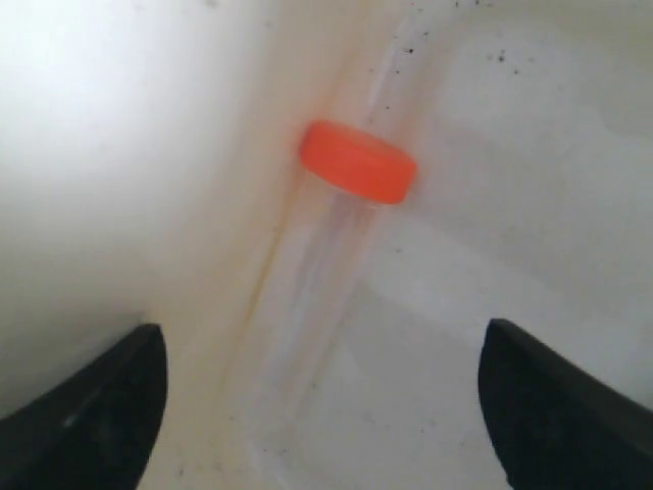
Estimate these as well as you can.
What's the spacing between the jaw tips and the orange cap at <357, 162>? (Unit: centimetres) 5.3 centimetres in a straight line.
